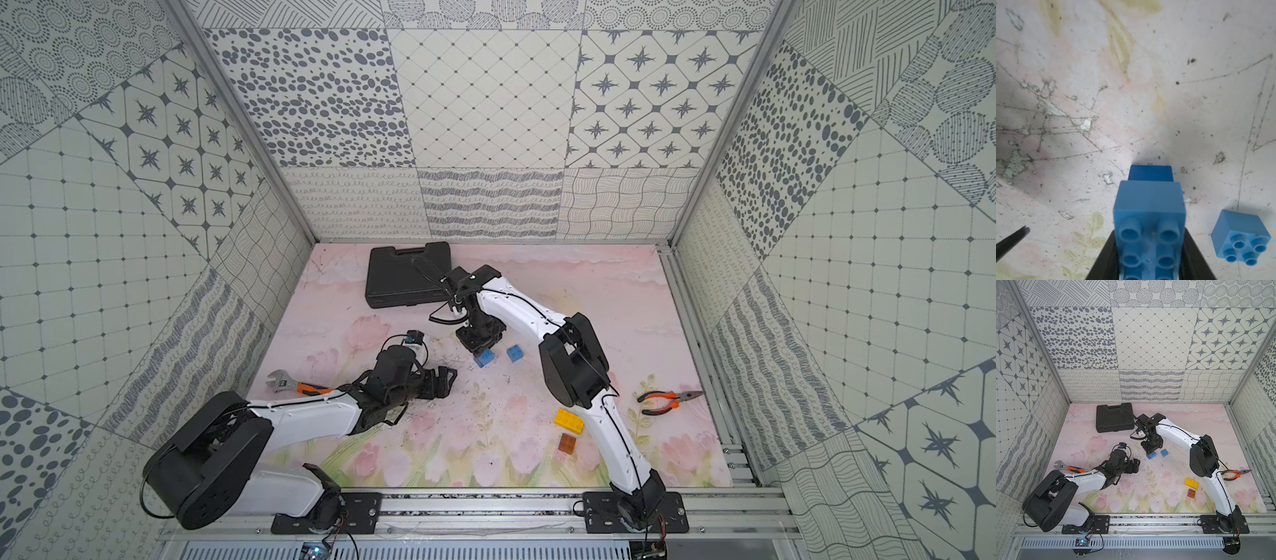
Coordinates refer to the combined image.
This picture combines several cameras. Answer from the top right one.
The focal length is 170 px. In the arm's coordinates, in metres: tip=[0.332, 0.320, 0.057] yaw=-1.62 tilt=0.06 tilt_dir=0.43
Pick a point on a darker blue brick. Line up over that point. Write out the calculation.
Darker blue brick: pixel (1150, 173)
Where the gripper would land: (1147, 239)
Offset right in the image: about 0.000 m
Offset up in the image: about 0.019 m
Image right, in the arm's axes = (cos(yaw), sin(yaw)) = (cos(-1.62), sin(-1.62)) = (-0.049, -0.999)
Image up, in the arm's axes = (-sin(yaw), cos(yaw)) = (0.999, -0.049)
Move = offset right * image right + offset up * image up = 0.000 * (-0.049, -0.999) + 0.019 * (0.999, -0.049) = (0.019, -0.001) m
Goal = tip + move = (0.332, 0.320) + (0.019, -0.001) = (0.351, 0.319) m
Distance to move = sqrt(0.019^2 + (-0.001)^2) = 0.019 m
Already lined up (within 0.02 m)? 0.019 < 0.02, so yes
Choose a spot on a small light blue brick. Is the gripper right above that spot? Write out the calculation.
Small light blue brick: pixel (1240, 234)
Where the gripper would land: (1147, 239)
Offset right in the image: about 0.070 m
Offset up in the image: about -0.026 m, after correcting for the viewing angle (in raw pixels, the point is above the landing spot)
Image right, in the arm's axes = (cos(yaw), sin(yaw)) = (cos(-1.62), sin(-1.62)) = (-0.049, -0.999)
Image up, in the arm's axes = (-sin(yaw), cos(yaw)) = (0.999, -0.049)
Move = offset right * image right + offset up * image up = 0.070 * (-0.049, -0.999) + (-0.026) * (0.999, -0.049) = (-0.029, -0.069) m
Goal = tip + move = (0.332, 0.320) + (-0.029, -0.069) = (0.303, 0.251) m
Distance to move = sqrt((-0.029)^2 + (-0.069)^2) = 0.075 m
Lined up (within 0.02 m)? 0.075 >= 0.02, so no
